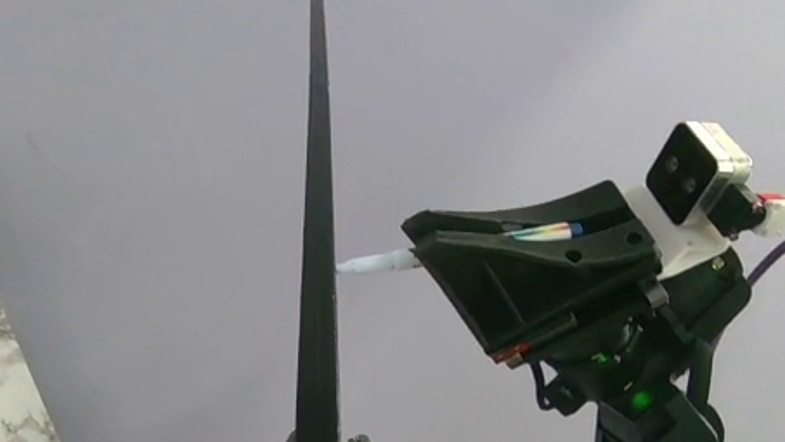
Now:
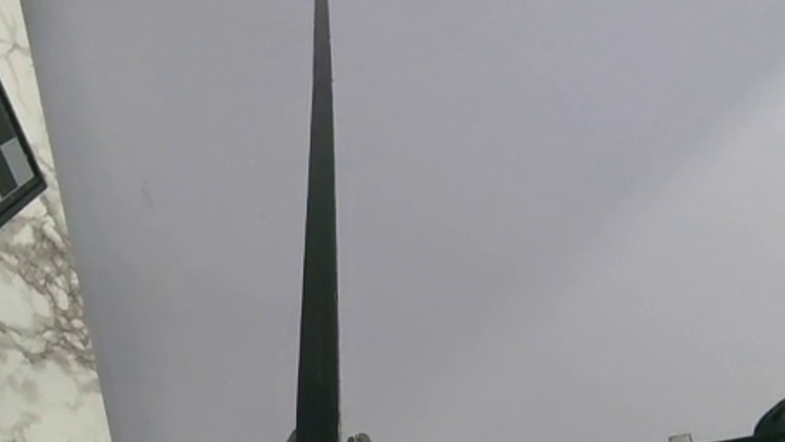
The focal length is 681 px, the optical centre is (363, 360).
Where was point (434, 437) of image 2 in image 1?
[367, 359]
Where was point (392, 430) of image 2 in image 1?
hidden
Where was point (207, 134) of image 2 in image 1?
[88, 72]
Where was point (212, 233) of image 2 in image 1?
[112, 179]
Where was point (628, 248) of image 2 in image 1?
[534, 150]
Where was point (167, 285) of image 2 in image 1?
[73, 240]
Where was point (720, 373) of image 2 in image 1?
hidden
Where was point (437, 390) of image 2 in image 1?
[364, 313]
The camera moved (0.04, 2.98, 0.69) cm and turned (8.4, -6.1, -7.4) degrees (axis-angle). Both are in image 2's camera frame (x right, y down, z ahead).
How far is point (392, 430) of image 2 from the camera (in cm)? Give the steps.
Same point in image 1: hidden, so can't triangulate
Estimated depth ≈ 72.6 cm
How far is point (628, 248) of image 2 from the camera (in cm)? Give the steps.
Same point in image 1: (534, 150)
Lens distortion: small
Without the rotation = (534, 150) rotated by (-8.4, 6.1, 7.4) degrees = (626, 278)
Parallax in y = 278 - 248 = 30 px
Pixels from centre = 278 - 360 = -82 px
Depth = (focal length * move down - pixels from centre * move ahead) / parallax = (681 * 2.98 - (-82) * 0.69) / 30 = (2029.38 - (-56.58)) / 30 = 2085.96 / 30 = 69.5 cm
